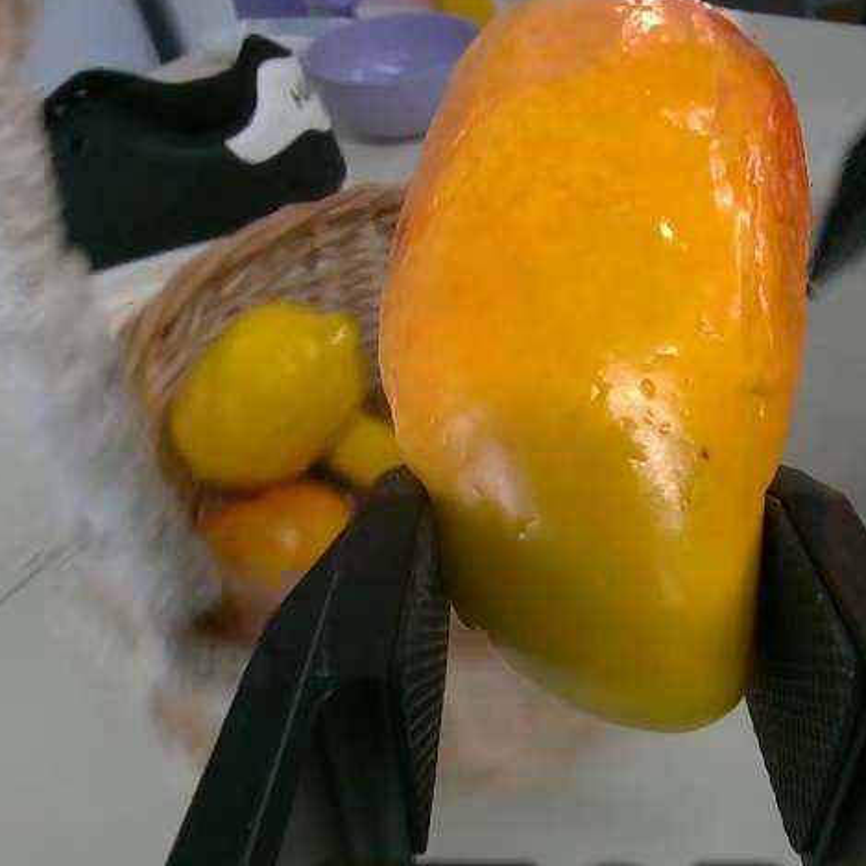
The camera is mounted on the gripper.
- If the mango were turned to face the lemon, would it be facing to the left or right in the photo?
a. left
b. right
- a.
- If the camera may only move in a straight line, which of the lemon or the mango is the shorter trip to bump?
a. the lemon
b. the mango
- b.
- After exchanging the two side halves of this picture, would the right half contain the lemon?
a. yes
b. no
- a.
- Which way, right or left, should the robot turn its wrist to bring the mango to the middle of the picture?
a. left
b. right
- b.
